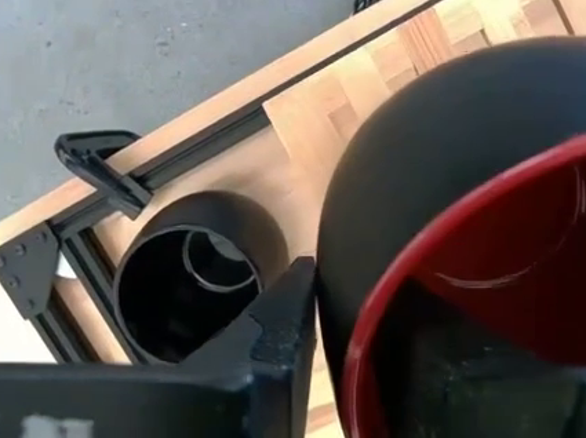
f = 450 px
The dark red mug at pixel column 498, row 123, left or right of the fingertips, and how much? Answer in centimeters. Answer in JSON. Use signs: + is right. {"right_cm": 2.4}
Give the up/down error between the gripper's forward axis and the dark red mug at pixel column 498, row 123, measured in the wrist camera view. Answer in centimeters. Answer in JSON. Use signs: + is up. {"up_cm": 4.1}
